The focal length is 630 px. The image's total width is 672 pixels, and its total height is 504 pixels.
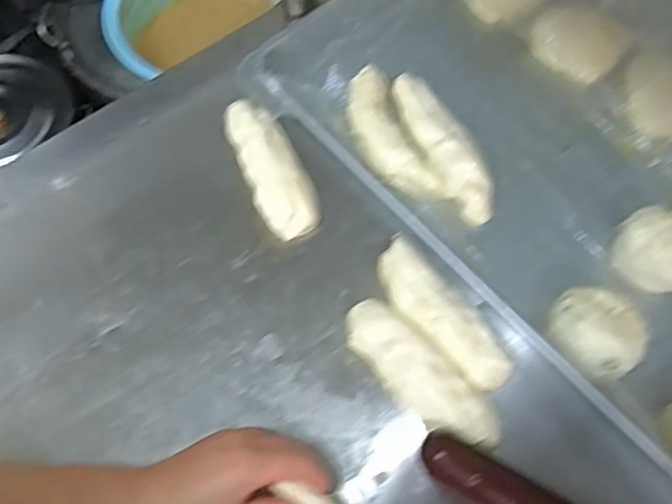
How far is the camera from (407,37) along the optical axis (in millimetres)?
716

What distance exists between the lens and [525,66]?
690 millimetres

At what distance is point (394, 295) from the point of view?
1.841 feet

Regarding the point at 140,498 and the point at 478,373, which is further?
the point at 478,373

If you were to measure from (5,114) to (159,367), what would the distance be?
0.935 metres

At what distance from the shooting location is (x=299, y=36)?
0.664 metres

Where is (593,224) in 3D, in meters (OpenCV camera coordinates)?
(0.251, -0.027, 0.616)

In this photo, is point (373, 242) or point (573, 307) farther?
point (373, 242)

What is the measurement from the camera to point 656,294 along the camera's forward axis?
1.853 ft

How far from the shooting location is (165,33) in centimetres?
125.3

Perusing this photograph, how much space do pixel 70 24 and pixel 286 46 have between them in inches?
30.68

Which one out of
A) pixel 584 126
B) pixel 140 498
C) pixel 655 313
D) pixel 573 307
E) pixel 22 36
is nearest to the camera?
pixel 140 498

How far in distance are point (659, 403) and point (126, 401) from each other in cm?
45.2

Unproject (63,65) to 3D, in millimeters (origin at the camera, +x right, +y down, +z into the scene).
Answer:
(-542, -371, 1259)

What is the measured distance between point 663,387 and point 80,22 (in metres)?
1.185

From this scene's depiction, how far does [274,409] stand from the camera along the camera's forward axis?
533 mm

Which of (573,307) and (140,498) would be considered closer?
(140,498)

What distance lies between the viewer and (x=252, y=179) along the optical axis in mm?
615

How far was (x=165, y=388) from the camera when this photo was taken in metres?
0.542

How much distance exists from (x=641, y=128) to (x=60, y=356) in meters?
0.609

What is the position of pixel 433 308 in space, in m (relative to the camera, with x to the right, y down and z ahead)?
(0.084, 0.049, 0.546)

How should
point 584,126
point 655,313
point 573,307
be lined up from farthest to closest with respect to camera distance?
point 584,126 → point 655,313 → point 573,307

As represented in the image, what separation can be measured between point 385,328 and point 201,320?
16.6 centimetres
